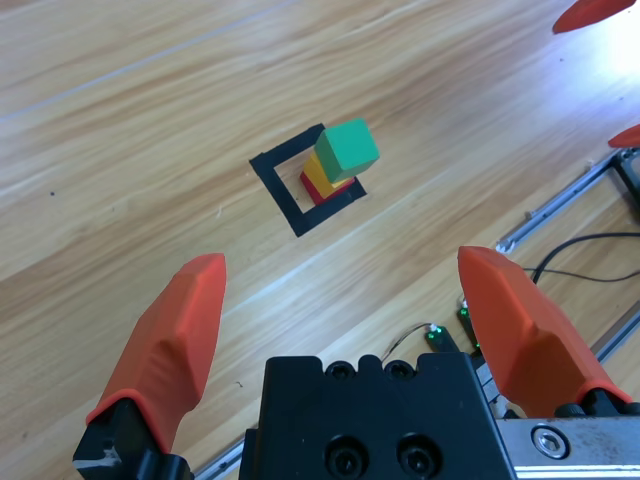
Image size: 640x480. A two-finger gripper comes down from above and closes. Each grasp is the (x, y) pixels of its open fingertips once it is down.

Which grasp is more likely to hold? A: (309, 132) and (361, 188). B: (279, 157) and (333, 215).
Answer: A

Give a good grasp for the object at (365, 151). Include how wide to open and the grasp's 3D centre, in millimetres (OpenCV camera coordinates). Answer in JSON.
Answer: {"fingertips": [[323, 117], [365, 195]], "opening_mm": 86, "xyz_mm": [24, -83, 377]}

